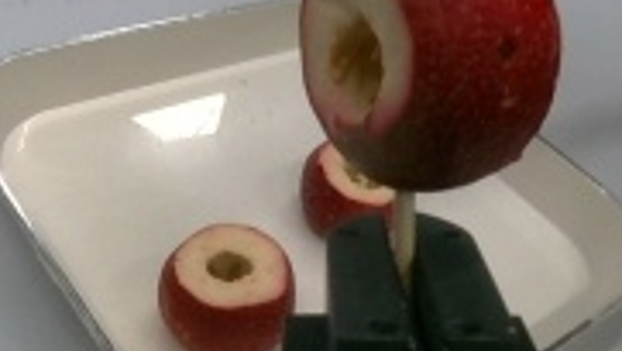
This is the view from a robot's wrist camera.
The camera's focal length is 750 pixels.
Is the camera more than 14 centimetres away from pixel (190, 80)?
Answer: yes
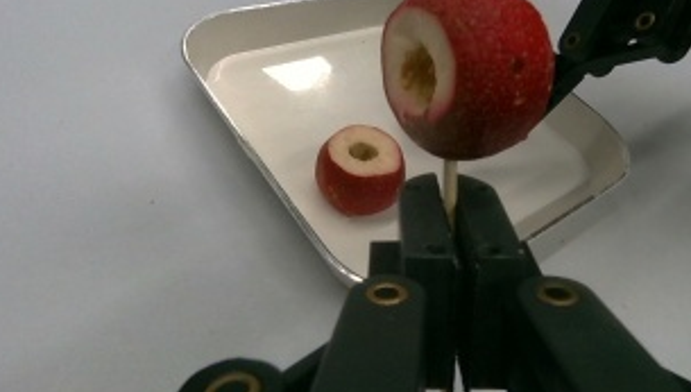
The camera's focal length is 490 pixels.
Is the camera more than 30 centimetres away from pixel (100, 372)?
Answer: no
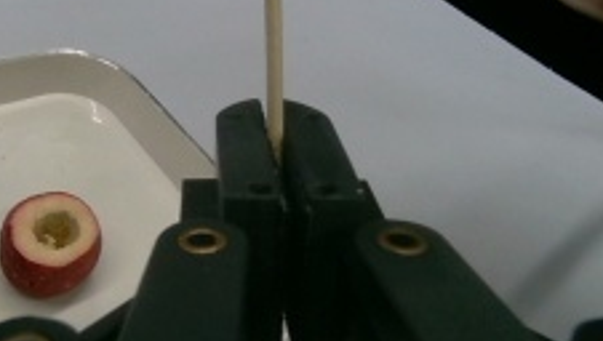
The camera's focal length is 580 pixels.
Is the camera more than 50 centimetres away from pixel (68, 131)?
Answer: no
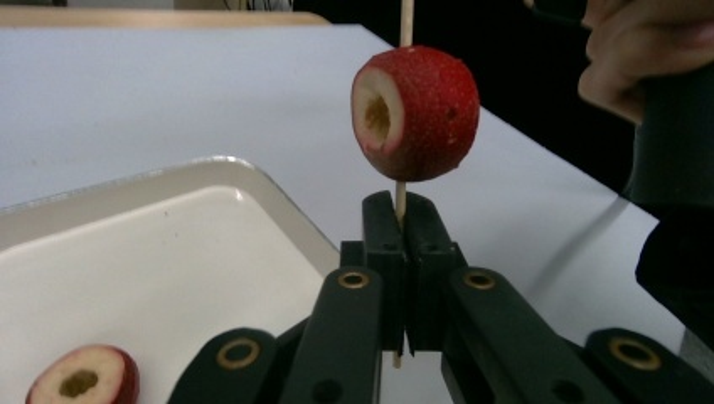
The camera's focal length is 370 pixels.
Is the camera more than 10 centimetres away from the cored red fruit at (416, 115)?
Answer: no
